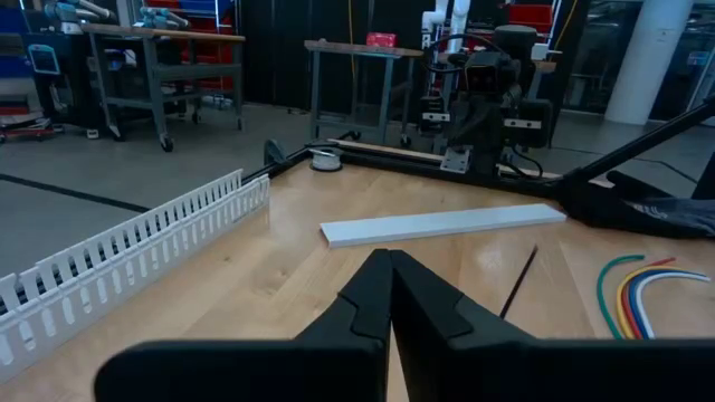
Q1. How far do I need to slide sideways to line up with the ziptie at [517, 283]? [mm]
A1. Right by 168 millimetres

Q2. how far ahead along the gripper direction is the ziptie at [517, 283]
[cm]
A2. 26 centimetres

